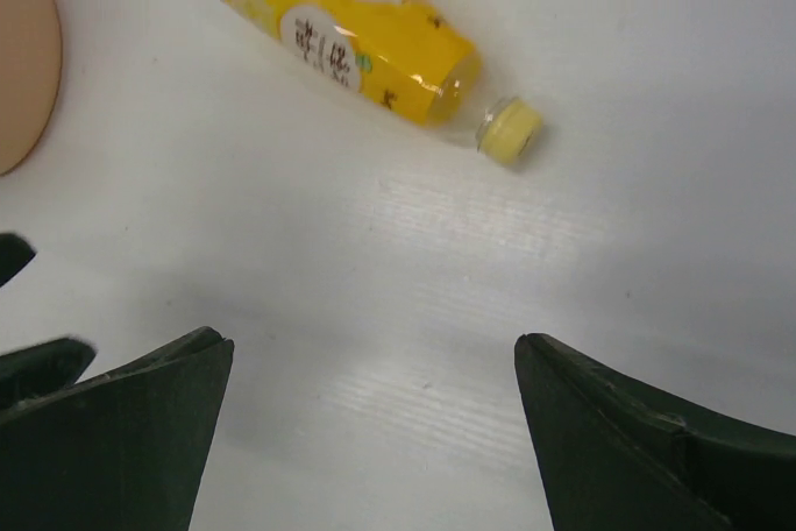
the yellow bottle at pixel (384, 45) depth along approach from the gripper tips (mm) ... 155
